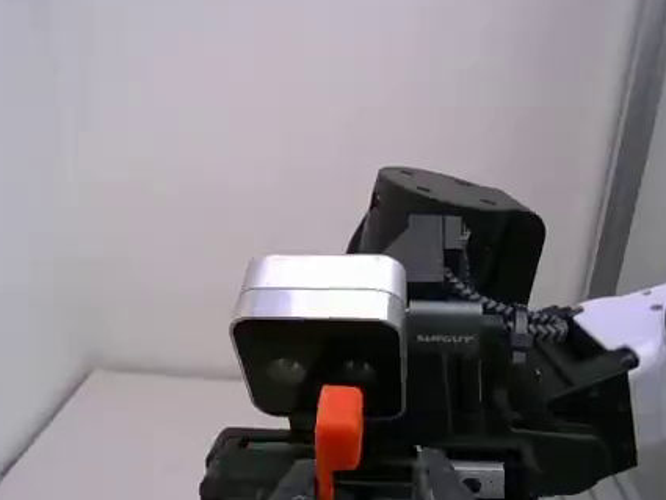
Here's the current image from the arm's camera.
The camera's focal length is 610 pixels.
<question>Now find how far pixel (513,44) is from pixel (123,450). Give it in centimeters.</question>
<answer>75.0</answer>
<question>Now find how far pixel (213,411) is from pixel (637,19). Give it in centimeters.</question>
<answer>79.6</answer>
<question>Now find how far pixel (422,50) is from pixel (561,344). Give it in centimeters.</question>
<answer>59.9</answer>
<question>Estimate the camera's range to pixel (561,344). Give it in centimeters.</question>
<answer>29.4</answer>
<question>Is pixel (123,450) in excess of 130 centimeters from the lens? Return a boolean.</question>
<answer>false</answer>
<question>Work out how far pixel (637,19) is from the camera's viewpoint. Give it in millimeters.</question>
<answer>761</answer>
